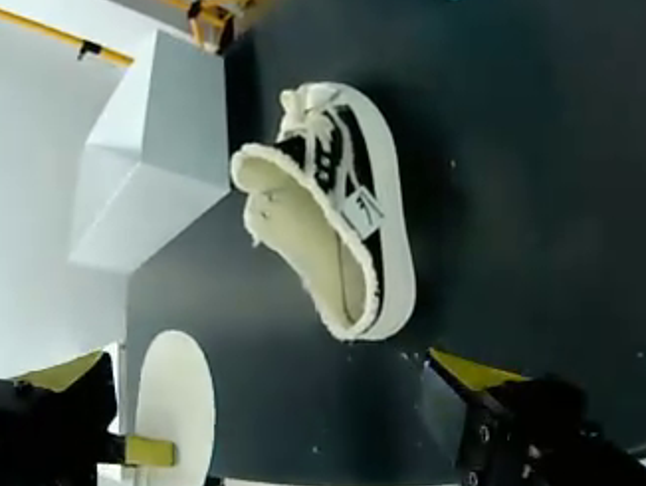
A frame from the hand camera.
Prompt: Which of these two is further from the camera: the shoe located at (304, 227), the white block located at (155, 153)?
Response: The white block.

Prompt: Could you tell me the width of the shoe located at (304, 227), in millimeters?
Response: 132mm.

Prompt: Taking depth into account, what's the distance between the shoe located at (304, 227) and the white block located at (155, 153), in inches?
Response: 10.5in.

